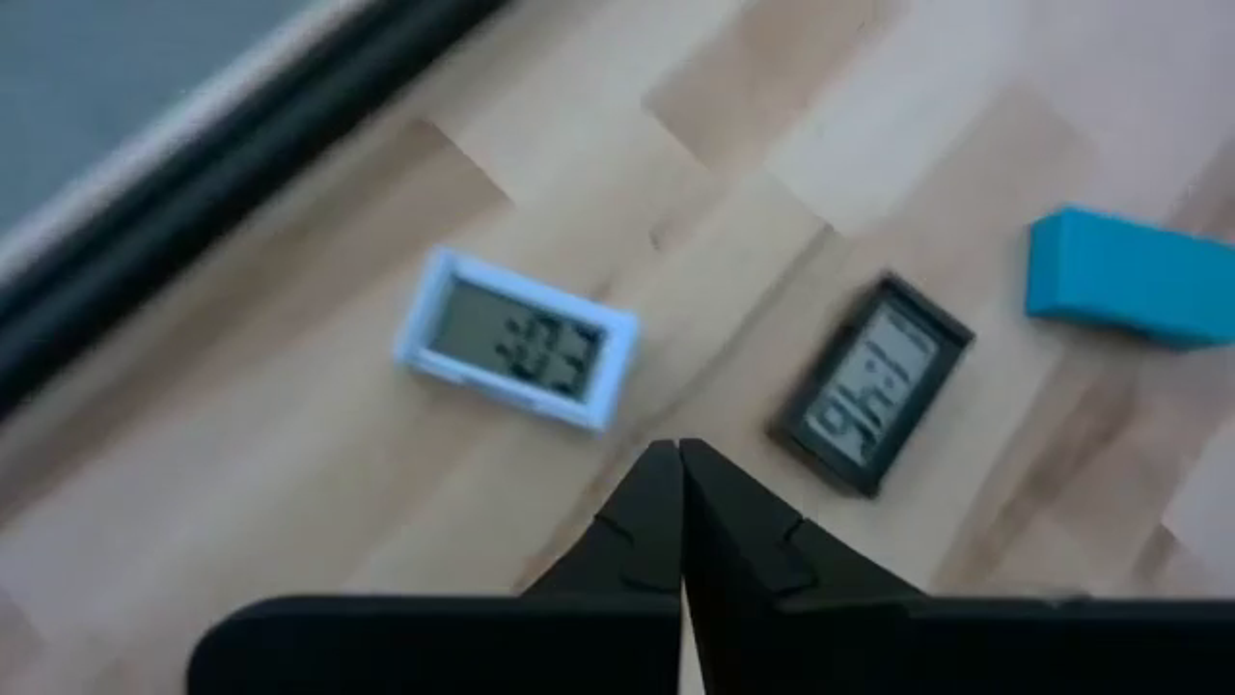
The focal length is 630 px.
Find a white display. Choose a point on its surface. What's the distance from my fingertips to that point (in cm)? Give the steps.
Where the fingertips would meet: at (681, 463), depth ≈ 11.0 cm
White display: at (518, 361), depth ≈ 17.6 cm
Ahead = object depth - fingertip depth = 17.6 - 11.0 = 6.6 cm
Right of the fingertips ≈ -3.9 cm
Down from the fingertips ≈ -1.7 cm
Total distance = √(ahead² + right² + down²) = √(6.6² + (-3.9)² + (-1.7)²) = 7.9 cm
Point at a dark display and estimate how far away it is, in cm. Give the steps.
Location: (873, 389)
Edges: (814, 472), (931, 303)
Size in the image = √((931 - 814)² + (472 - 303)²) = 206 px
Real size ≈ 6.3 cm
Depth = focal length · real size / size in the image = 630 · 6.3 / 206 = 19.3 cm
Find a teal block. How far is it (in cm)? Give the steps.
Location: (1129, 275)
Edges: (1123, 329), (1145, 225)
Size in the image = √((1145 - 1123)² + (329 - 225)²) = 106 px
Real size ≈ 3.5 cm
Depth = focal length · real size / size in the image = 630 · 3.5 / 106 = 20.8 cm
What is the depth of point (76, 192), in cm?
17.1
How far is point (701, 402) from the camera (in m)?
0.19
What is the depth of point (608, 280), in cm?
19.6
